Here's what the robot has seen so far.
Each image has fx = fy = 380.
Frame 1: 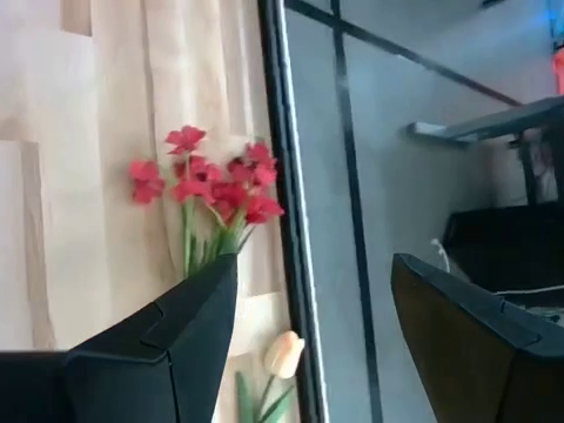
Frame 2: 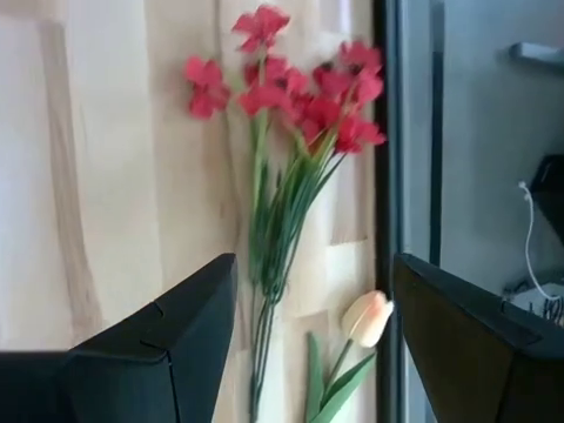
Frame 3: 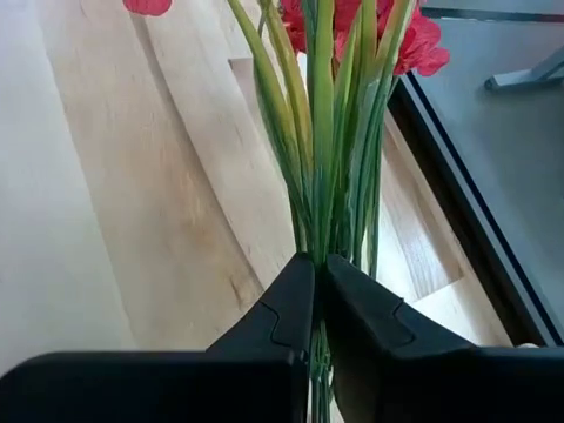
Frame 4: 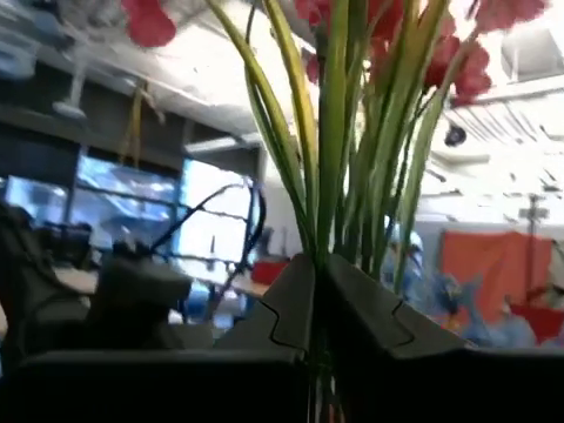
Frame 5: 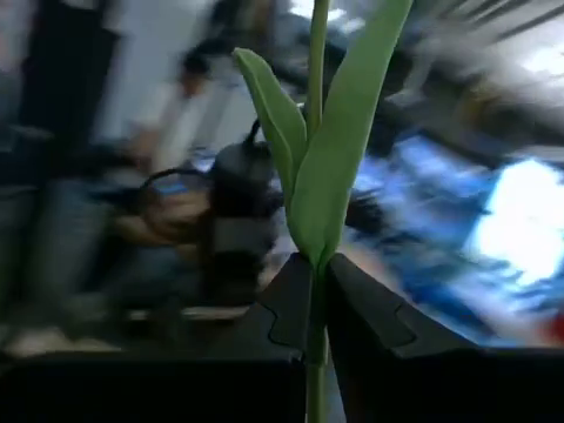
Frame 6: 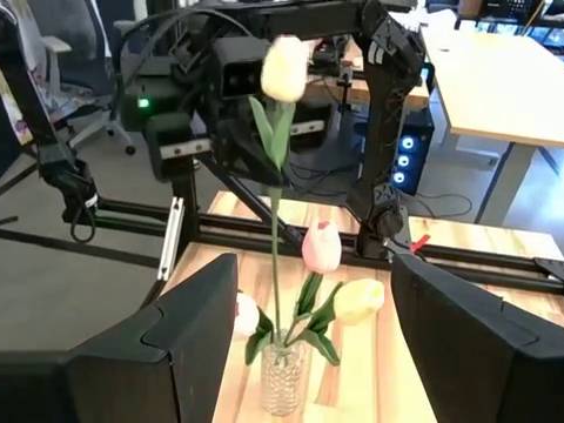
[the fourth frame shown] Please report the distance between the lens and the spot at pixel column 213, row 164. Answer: 514 cm, roughly.
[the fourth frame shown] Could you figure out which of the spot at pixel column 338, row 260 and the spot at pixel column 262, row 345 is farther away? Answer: It would be the spot at pixel column 338, row 260.
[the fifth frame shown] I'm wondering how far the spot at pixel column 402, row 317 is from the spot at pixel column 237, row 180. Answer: That's roughly 32 cm.
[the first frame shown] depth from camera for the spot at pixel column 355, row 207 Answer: Roughly 178 cm from the viewpoint.
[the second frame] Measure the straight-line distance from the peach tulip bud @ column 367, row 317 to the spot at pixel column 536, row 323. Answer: Approximately 25 cm.
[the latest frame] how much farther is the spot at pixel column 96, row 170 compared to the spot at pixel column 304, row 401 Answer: It's 209 cm farther away.
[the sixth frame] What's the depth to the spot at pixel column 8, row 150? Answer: Estimated at 252 cm.
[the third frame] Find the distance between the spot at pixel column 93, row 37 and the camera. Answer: Maybe 19 cm.
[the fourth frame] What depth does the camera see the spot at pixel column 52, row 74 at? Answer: Roughly 411 cm from the viewpoint.
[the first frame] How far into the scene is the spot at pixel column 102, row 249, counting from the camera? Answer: I'd estimate 32 cm.
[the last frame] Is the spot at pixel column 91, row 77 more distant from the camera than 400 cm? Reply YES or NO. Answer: NO
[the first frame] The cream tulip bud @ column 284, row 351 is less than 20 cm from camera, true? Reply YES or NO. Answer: NO
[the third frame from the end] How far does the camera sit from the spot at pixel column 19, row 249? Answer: Maybe 38 cm.
